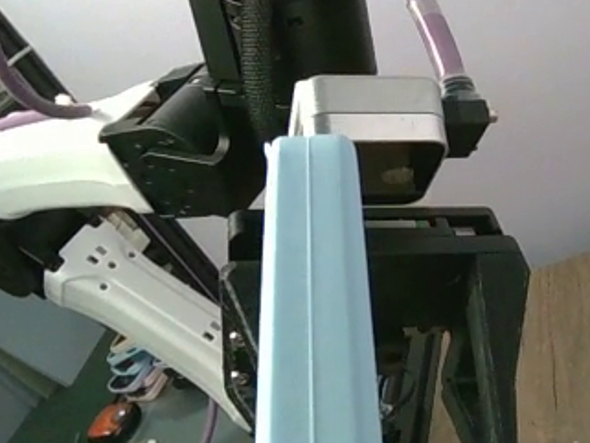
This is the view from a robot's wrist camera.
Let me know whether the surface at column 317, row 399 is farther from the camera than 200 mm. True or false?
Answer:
false
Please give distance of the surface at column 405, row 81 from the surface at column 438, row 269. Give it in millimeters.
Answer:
75 mm
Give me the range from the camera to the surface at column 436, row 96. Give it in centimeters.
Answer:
20.9 cm
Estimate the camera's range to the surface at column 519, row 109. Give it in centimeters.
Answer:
70.2 cm
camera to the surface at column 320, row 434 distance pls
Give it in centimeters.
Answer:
6.8 cm
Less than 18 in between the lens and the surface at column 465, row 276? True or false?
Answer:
true
